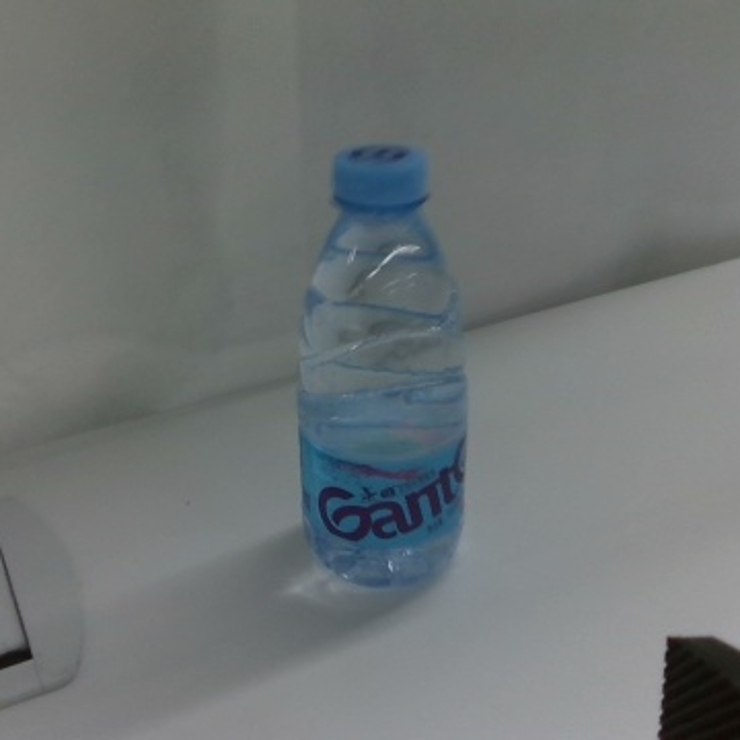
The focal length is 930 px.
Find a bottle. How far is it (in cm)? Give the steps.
Position in the image: (383, 397)
Edges: (382, 146), (382, 586)
Size in pixels = 586 - 146 = 440 px
Real size ≈ 16.5 cm
Distance = focal length · real size / size in pixels = 930 · 16.5 / 440 = 34.9 cm
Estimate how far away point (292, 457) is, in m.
0.44
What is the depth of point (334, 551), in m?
0.36
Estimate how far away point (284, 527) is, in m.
0.40
